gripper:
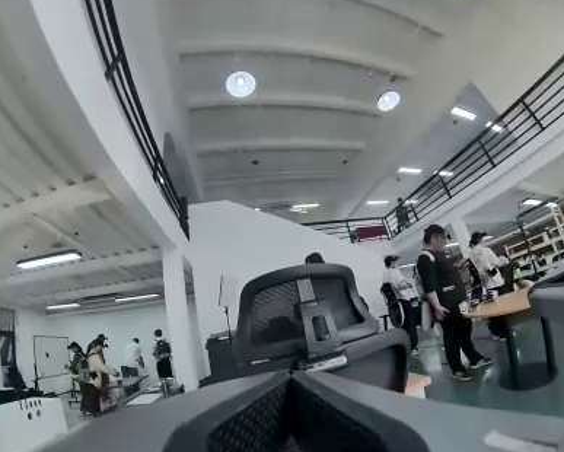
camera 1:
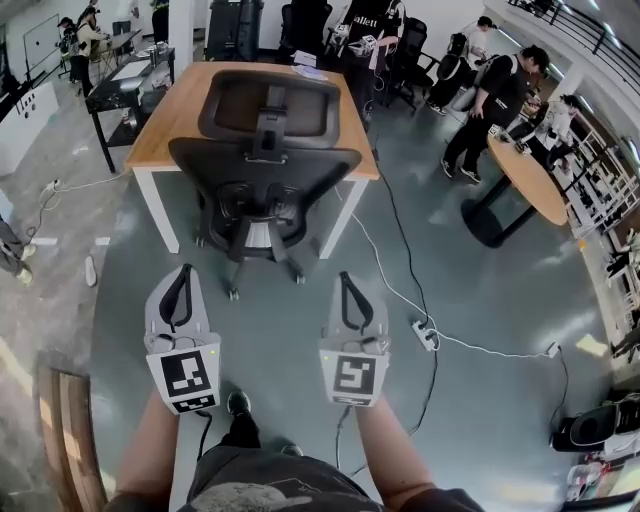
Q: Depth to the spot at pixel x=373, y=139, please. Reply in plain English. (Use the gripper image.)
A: It's roughly 6.7 meters from the lens.
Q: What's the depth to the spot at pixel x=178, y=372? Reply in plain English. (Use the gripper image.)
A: Estimated at 2.2 meters.
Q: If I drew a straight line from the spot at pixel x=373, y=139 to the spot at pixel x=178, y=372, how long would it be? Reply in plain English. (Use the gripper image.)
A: Best guess: 7.7 meters.
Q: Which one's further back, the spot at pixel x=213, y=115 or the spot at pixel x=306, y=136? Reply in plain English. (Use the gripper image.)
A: The spot at pixel x=306, y=136 sits farther back.
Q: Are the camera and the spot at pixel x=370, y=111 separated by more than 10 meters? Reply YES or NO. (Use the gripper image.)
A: NO
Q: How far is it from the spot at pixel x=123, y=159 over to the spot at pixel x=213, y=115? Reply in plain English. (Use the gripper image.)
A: About 4.4 meters, straight-line.
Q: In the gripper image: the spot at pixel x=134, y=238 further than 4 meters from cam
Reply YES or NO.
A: NO
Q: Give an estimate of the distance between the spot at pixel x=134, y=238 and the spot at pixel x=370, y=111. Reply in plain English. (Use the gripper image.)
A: Around 6.5 meters.
